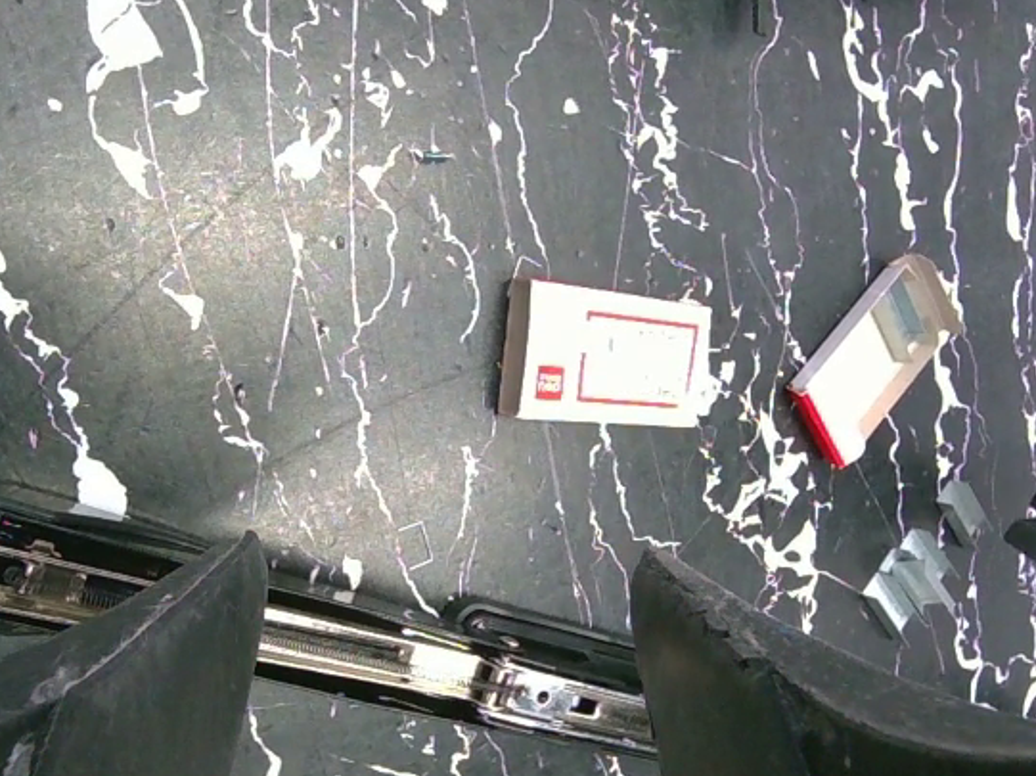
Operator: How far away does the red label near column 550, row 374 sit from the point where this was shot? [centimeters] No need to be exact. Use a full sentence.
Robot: The estimated depth of the red label near column 550, row 374 from the camera is 24 cm.
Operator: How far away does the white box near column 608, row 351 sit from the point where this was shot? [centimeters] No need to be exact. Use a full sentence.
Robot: The estimated depth of the white box near column 608, row 351 from the camera is 25 cm.
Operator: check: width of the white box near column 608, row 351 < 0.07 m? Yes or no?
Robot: yes
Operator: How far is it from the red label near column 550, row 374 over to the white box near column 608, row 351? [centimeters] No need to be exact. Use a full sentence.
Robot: The real-world distance between the red label near column 550, row 374 and the white box near column 608, row 351 is approximately 2 cm.
